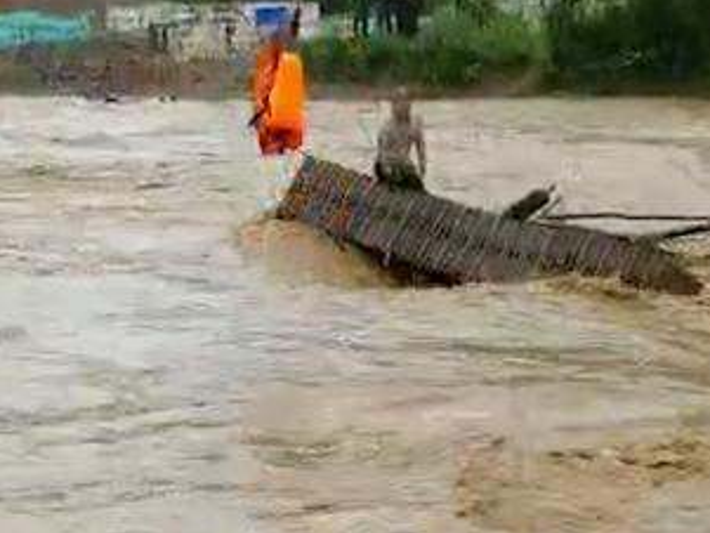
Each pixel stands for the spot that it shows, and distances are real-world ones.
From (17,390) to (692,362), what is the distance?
12.4 ft

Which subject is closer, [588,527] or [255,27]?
[588,527]

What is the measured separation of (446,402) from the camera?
1165cm

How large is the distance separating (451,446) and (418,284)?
16.4ft

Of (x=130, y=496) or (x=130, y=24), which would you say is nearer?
(x=130, y=496)

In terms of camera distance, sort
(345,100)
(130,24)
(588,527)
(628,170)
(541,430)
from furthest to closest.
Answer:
(130,24) → (345,100) → (628,170) → (541,430) → (588,527)

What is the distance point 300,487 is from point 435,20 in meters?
31.1

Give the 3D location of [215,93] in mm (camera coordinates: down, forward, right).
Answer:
(-3056, 39483, -2454)

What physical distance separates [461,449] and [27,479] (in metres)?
2.04

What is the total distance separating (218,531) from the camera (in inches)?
360

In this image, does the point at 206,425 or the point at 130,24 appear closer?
the point at 206,425

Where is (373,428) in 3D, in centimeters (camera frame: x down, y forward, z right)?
(80, 1111, 9)

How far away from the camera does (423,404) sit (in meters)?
11.6

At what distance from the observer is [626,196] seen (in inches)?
856

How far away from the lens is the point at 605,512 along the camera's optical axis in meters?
9.37

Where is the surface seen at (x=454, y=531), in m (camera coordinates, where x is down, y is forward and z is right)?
(1.08, 9.07, 0.40)

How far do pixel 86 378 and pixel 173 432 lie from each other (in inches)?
60.2

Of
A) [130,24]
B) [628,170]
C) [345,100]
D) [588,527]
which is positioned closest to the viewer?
[588,527]

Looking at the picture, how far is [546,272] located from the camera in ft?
49.0

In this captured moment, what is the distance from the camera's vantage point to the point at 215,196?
71.5 ft

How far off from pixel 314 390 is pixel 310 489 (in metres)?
2.28

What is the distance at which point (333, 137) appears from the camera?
1173 inches

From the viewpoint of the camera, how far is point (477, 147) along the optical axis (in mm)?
27399
